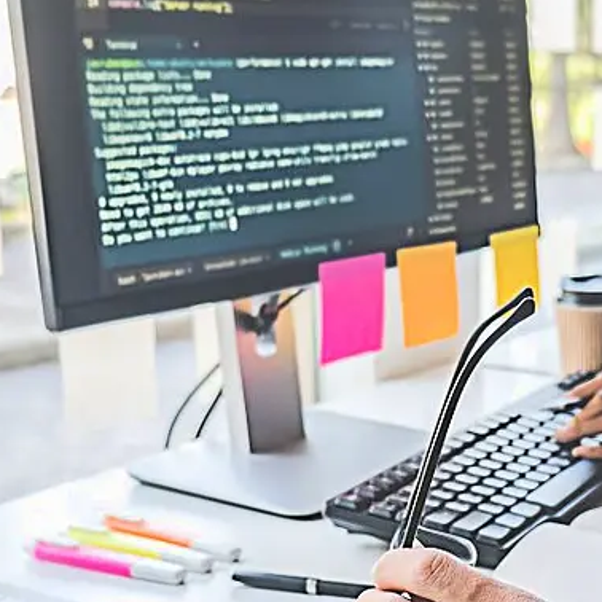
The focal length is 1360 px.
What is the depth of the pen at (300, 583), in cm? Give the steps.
Edge pixels: (231, 576), (365, 591)
True size across the view ≈ 8.5 cm
Apparent size = √((365 − 231)² + (591 − 576)²) = 135 px
Depth = focal length × true size ÷ apparent size = 1360 × 8.5 ÷ 135 = 85.6 cm
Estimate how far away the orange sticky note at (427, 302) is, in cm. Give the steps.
Edge pixels: (425, 245), (433, 344)
True size across the view ≈ 8.6 cm
Apparent size = √((433 − 425)² + (344 − 245)²) = 99 px
Depth = focal length × true size ÷ apparent size = 1360 × 8.6 ÷ 99 = 118.1 cm
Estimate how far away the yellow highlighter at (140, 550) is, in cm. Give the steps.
Edge pixels: (67, 529), (213, 565)
True size across the view ≈ 10.0 cm
Apparent size = √((213 − 67)² + (565 − 529)²) = 150 px
Depth = focal length × true size ÷ apparent size = 1360 × 10.0 ÷ 150 = 90.7 cm
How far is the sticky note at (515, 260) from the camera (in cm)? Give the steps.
Edge pixels: (503, 231), (503, 304)
True size across the view ≈ 6.8 cm
Apparent size = 304 − 231 = 73 px
Depth = focal length × true size ÷ apparent size = 1360 × 6.8 ÷ 73 = 126.7 cm
